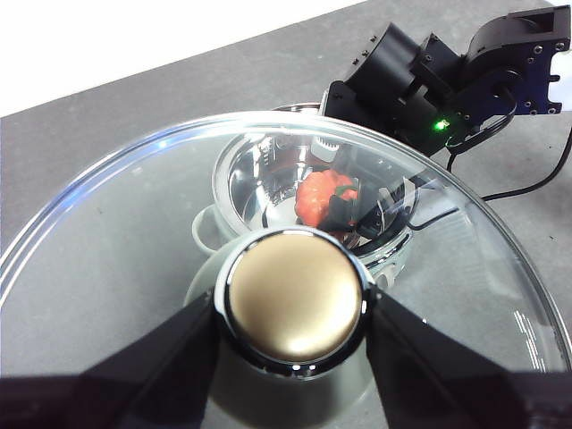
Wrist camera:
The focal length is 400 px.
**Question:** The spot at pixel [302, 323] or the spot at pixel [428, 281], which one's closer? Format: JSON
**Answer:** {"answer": "spot at pixel [302, 323]"}

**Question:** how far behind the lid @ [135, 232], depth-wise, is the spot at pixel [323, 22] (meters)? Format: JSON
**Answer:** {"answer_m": 0.388}

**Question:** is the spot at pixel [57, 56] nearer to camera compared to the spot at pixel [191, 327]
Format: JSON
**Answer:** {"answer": false}

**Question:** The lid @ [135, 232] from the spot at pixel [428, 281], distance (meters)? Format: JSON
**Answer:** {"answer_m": 0.372}

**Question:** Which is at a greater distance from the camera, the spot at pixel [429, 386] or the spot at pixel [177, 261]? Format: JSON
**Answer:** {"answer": "spot at pixel [177, 261]"}

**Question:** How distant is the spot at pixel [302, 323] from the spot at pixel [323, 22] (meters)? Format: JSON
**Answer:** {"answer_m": 0.898}

